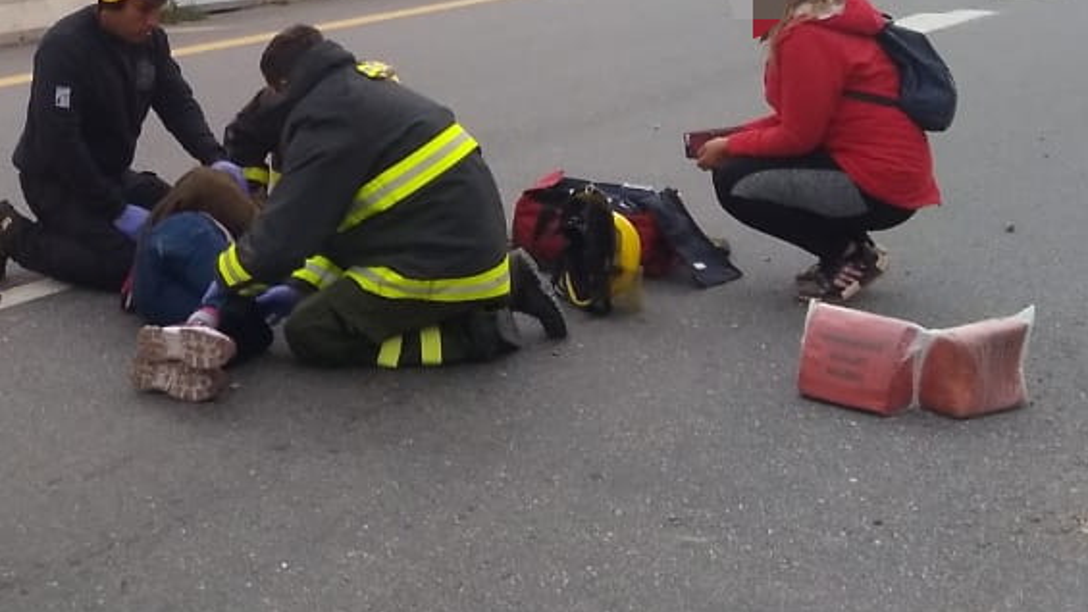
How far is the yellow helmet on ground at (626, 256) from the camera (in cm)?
607.0
